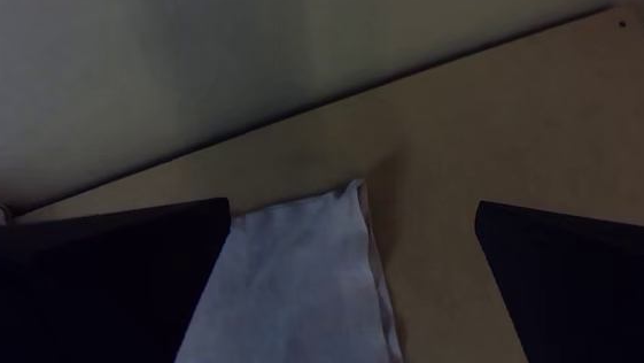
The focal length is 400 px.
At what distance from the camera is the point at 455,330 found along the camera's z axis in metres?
0.215

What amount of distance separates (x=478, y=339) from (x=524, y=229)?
0.160 meters

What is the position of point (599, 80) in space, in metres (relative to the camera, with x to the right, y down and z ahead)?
(0.207, -0.067, 0.234)

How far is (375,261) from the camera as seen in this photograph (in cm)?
24.5

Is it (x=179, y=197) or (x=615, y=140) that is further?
(x=179, y=197)

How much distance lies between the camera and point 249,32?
243mm

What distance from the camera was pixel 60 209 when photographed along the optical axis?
34.8cm

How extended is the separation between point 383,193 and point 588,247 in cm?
20.2

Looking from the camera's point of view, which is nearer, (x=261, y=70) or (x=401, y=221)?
(x=401, y=221)

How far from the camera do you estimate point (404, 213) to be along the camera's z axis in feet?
0.823

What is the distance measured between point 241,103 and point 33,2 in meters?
0.179

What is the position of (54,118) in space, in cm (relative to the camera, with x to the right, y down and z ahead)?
(-22.9, -4.2, 27.8)

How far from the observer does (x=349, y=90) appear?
0.309 meters

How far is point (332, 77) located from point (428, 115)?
80 millimetres

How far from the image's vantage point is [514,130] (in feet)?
0.806

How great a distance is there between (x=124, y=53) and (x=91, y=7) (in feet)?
0.146

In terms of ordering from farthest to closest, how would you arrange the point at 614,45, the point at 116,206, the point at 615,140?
the point at 116,206 → the point at 614,45 → the point at 615,140

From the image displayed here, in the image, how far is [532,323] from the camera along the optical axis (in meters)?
0.077

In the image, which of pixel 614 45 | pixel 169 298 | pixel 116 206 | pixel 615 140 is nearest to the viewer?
pixel 169 298

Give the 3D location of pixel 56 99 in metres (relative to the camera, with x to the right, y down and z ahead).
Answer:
(-0.214, -0.054, 0.259)

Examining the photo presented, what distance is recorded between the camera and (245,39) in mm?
248

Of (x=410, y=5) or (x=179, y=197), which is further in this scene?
(x=179, y=197)

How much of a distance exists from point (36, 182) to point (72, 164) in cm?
7.5
